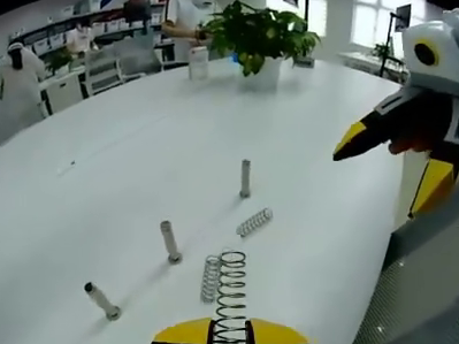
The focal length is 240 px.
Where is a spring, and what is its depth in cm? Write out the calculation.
Pixel: (230, 291)
Edge pixels: (216, 297), (244, 298)
Size in pixels = sqrt((244 - 216)**2 + (298 - 297)**2) = 28 px
Real size ~ 2.9 cm
Depth = focal length * real size / size in pixels = 240 * 2.9 / 28 = 24.9 cm
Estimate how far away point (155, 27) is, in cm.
416.2
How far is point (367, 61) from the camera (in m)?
2.381
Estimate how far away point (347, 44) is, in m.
3.892
